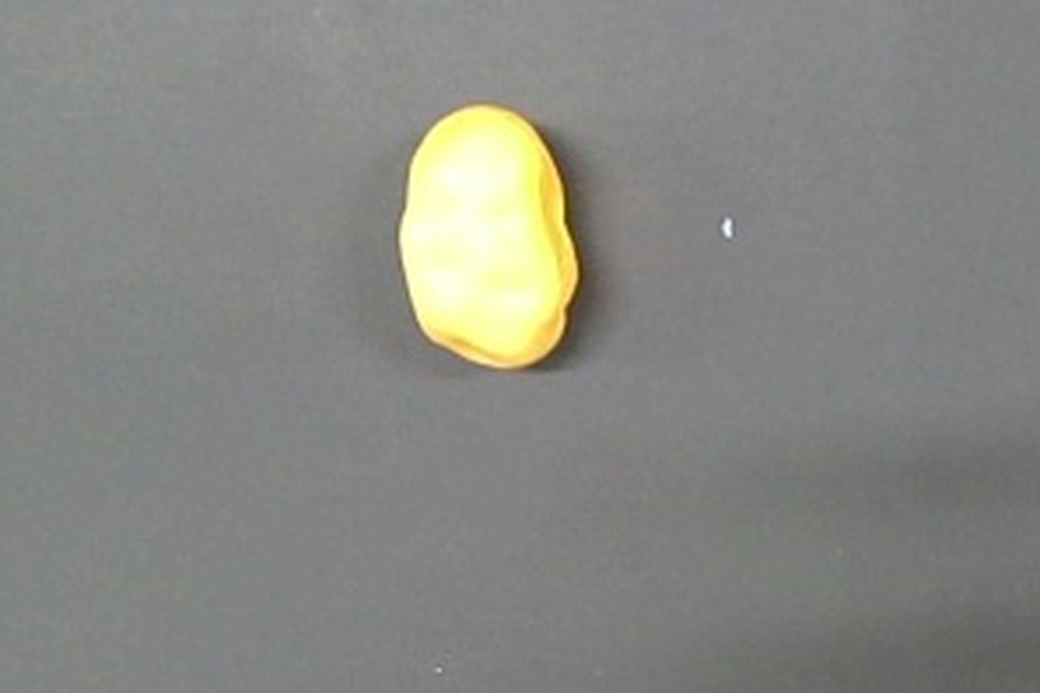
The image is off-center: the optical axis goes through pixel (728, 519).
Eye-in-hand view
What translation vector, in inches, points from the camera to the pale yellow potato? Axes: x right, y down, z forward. (-3.4, -3.7, 19.0)
